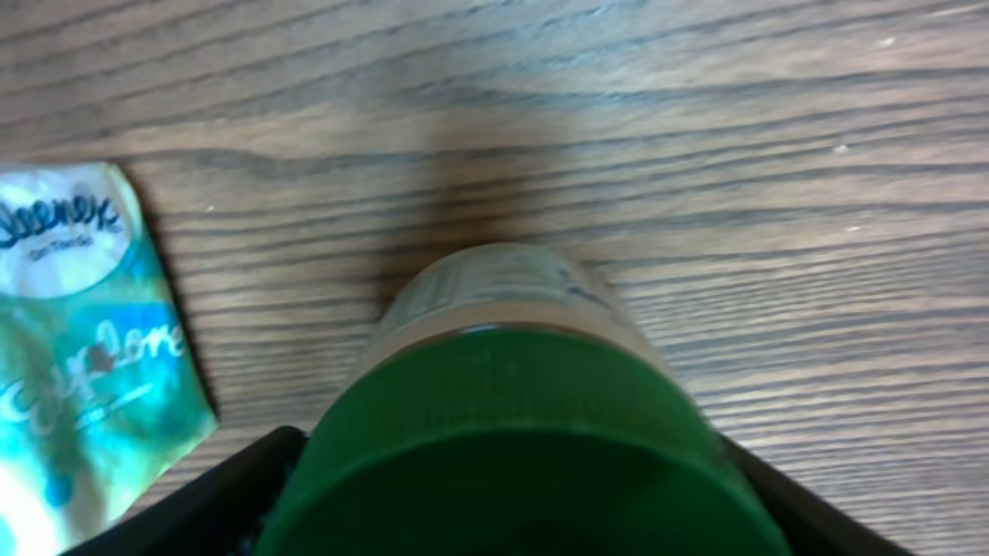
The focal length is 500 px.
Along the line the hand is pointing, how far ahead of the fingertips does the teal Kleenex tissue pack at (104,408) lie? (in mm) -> About 12 millimeters.
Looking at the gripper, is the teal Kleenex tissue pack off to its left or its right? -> Left.
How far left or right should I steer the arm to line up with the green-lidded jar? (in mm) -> Right 3 millimeters.
